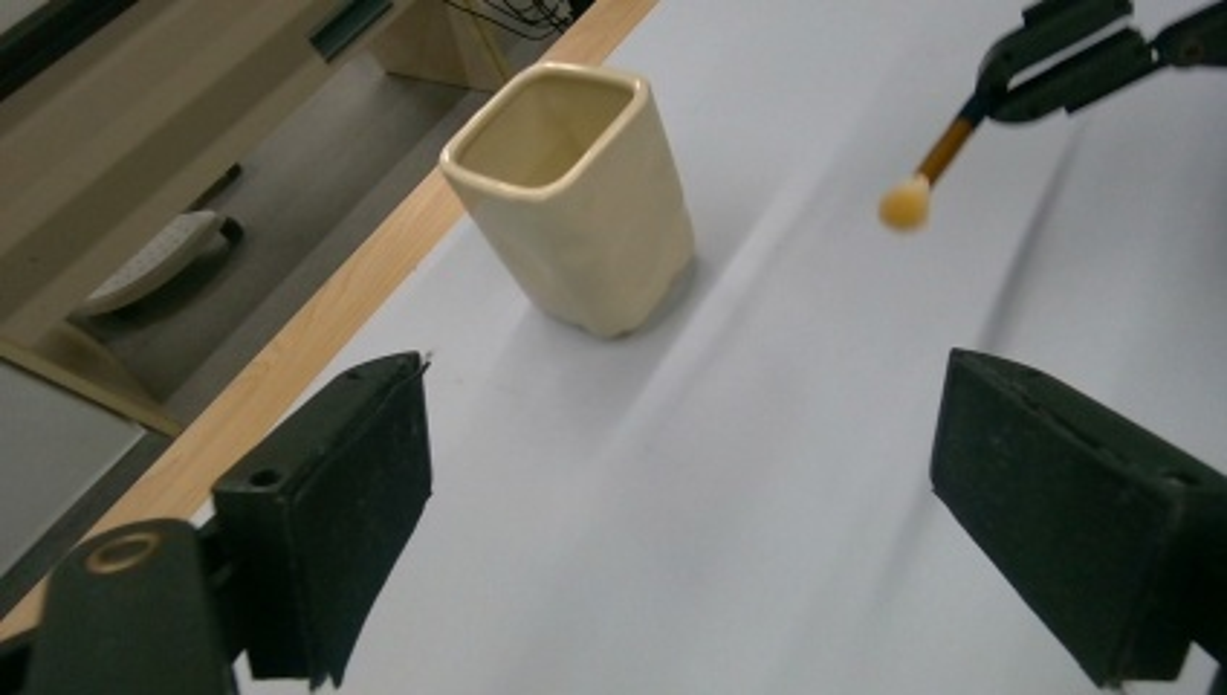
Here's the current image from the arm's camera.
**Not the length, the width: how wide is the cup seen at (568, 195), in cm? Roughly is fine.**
about 10 centimetres

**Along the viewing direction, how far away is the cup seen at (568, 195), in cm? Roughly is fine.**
about 25 centimetres

